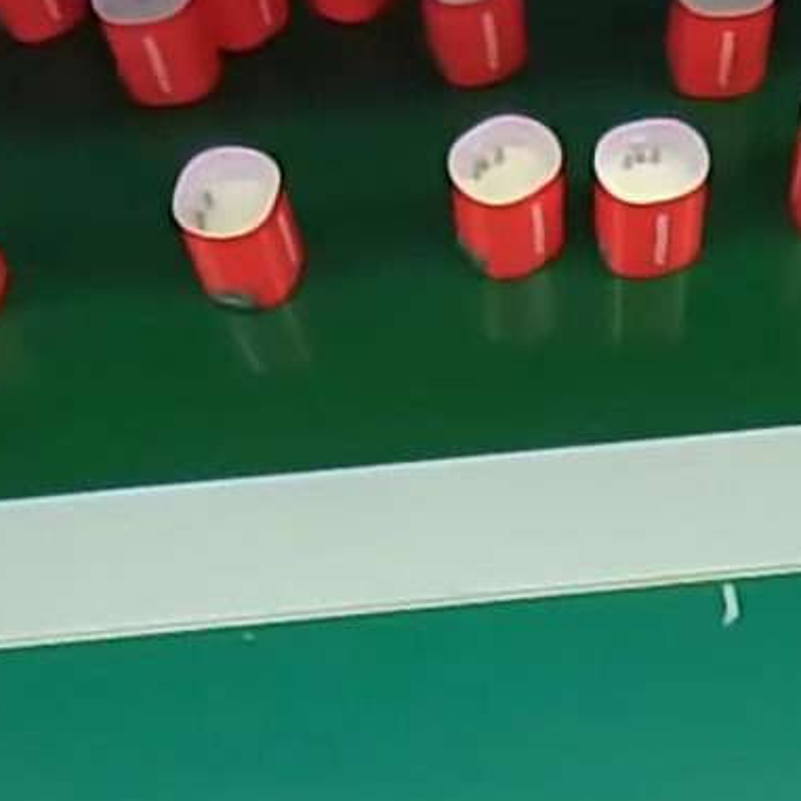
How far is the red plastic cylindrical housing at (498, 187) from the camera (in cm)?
39.1
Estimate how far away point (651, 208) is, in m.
0.376
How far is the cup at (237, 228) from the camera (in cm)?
39.0
